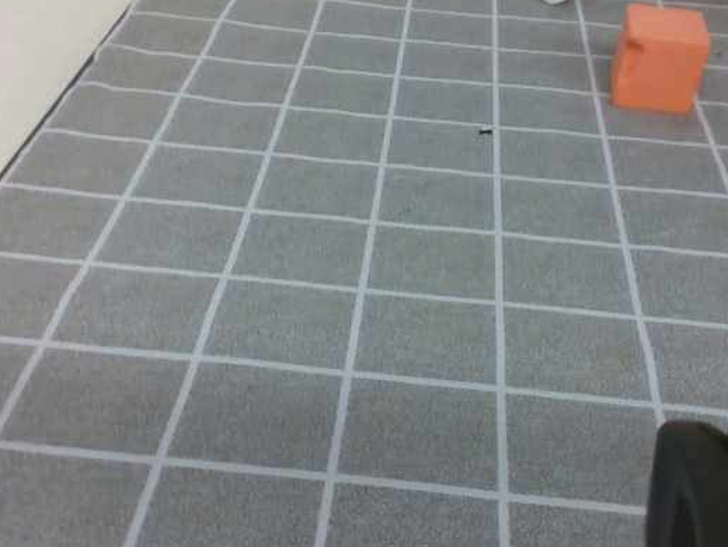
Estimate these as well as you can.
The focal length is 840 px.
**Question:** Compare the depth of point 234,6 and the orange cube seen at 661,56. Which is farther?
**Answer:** Point 234,6.

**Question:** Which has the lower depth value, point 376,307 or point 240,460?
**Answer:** Point 240,460.

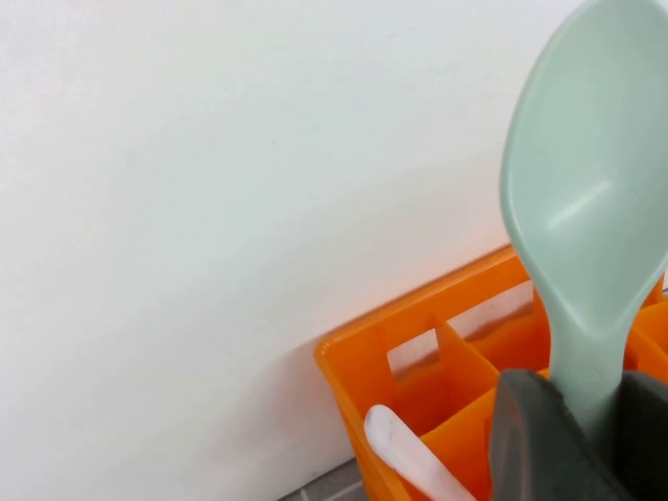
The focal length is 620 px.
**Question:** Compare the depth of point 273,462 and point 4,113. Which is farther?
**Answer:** Point 273,462.

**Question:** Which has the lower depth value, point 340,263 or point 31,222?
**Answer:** Point 31,222.

